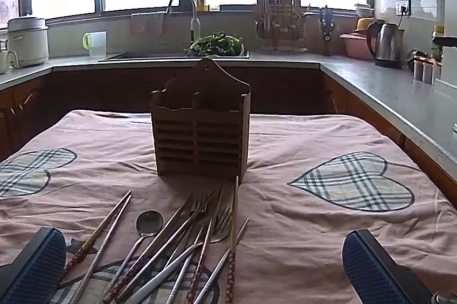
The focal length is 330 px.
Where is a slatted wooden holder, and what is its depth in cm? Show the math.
Position in the image: (200, 115)
Opposite edges: (196, 174), (203, 59)
Span in pixels = sqrt((203 - 196)^2 + (174 - 59)^2) = 115 px
True span ≈ 18.6 cm
Depth = focal length * true span / span in pixels = 330 * 18.6 / 115 = 53.4 cm
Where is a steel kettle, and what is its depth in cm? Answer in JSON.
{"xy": [382, 35], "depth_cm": 142.9}
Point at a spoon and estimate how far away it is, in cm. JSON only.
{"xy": [149, 221], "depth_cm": 39.7}
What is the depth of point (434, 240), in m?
0.32
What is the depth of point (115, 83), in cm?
166.0
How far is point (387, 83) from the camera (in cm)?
103.0
